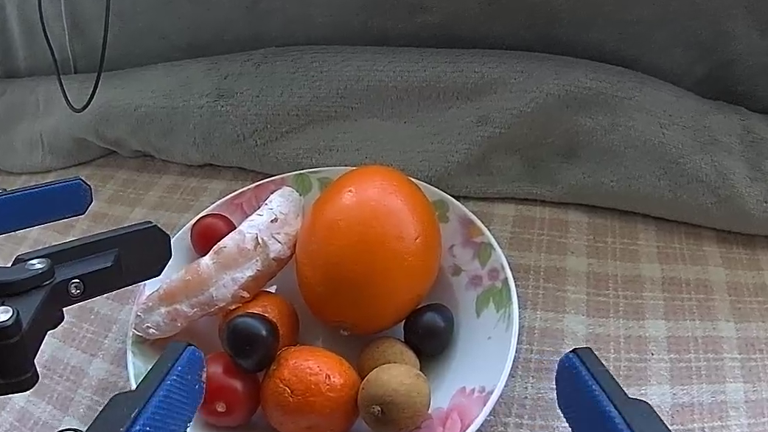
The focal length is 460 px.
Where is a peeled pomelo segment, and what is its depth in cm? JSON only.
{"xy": [222, 273], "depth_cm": 18.4}
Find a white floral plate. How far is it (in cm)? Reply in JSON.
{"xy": [477, 391], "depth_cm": 16.3}
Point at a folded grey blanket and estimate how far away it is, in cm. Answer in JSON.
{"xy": [412, 111], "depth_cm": 27.2}
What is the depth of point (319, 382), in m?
0.16
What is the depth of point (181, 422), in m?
0.09
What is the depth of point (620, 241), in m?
0.24
